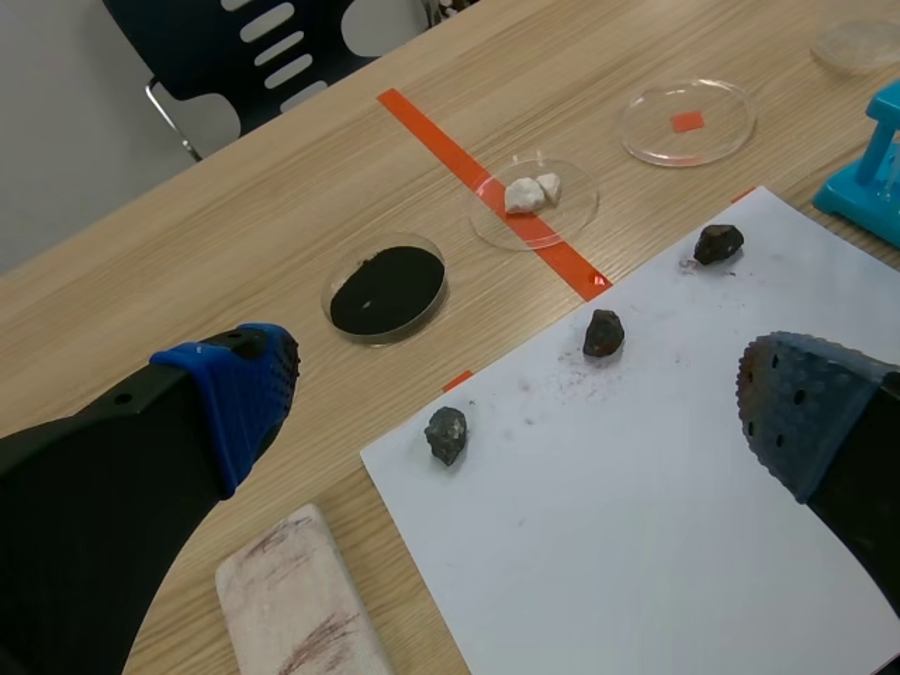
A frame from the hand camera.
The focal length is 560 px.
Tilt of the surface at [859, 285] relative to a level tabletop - 0 deg
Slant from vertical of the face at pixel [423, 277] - 86 deg
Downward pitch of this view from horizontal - 53 deg
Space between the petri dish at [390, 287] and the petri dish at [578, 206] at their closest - 0.031 meters
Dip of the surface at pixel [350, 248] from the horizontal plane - 0 deg
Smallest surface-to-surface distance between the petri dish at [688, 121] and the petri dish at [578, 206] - 0.037 meters
